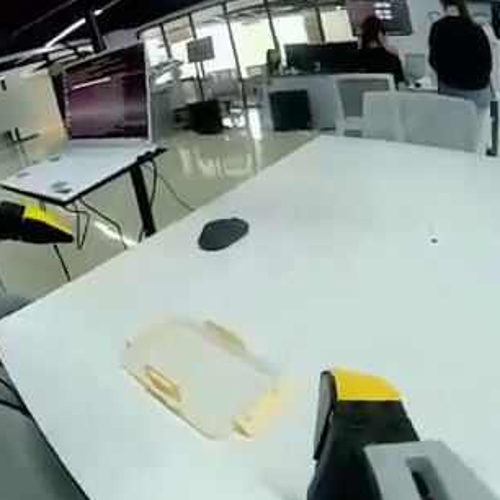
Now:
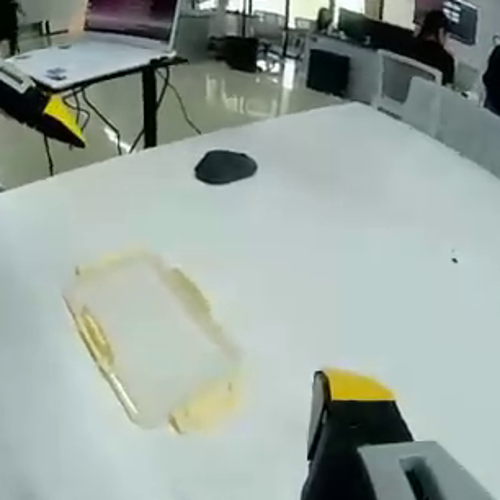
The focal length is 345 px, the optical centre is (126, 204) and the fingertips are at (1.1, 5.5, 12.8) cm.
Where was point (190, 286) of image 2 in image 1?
[223, 331]
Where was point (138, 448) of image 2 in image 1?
[214, 454]
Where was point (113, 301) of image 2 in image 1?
[167, 357]
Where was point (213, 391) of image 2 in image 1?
[262, 399]
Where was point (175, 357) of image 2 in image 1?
[226, 383]
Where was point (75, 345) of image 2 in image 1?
[145, 398]
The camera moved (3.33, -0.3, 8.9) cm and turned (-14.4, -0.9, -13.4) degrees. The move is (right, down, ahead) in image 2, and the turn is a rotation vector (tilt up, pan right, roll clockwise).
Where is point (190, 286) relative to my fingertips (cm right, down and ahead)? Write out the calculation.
In image 1: (223, 331)
Lens distortion: too large to triangulate
Depth by eye ≈ 32.6 cm
Right of the camera ≈ 6.3 cm
Down from the camera ≈ 8.0 cm
Offset = (right, down, depth) - fingertips = (6.3, 8.0, 32.6) - (1.1, 5.5, 12.8) = (5.2, 2.5, 19.8) cm
Between the fingers? no
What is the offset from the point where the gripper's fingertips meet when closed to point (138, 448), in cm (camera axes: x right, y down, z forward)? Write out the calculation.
In image 1: (214, 454)
Lens distortion: too large to triangulate
Depth by eye ≈ 20.6 cm
Right of the camera ≈ 0.9 cm
Down from the camera ≈ 17.8 cm
Offset = (right, down, depth) - fingertips = (0.9, 17.8, 20.6) - (1.1, 5.5, 12.8) = (-0.2, 12.3, 7.8) cm
Between the fingers? no
